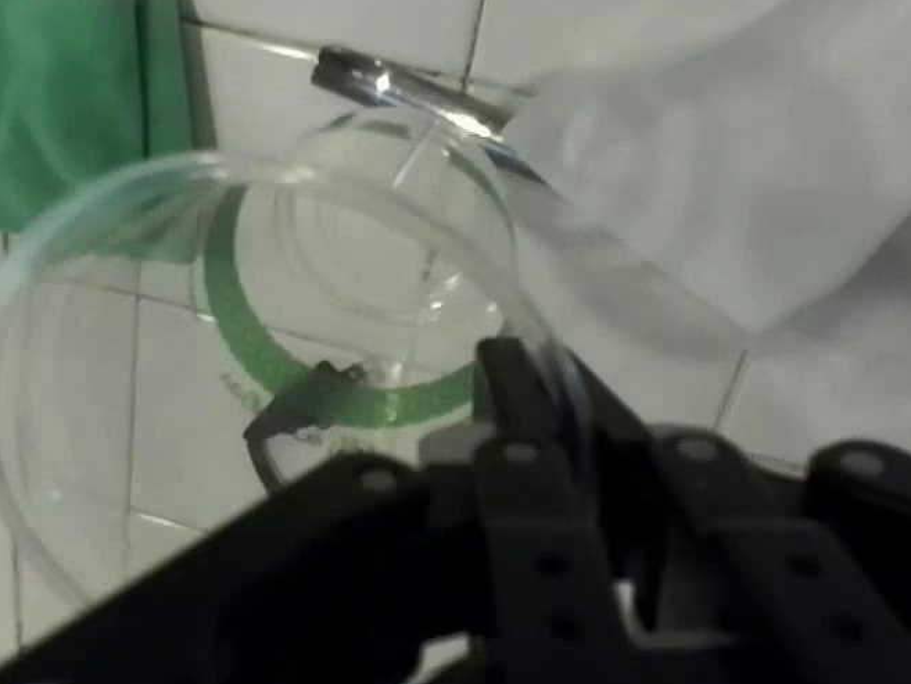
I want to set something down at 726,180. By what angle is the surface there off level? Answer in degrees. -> 36 deg.
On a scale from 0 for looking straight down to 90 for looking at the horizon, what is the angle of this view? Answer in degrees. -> 30 deg.
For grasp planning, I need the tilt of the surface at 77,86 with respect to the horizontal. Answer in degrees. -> 9 deg.
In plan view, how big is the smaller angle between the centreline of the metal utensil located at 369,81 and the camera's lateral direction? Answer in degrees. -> 22 deg.
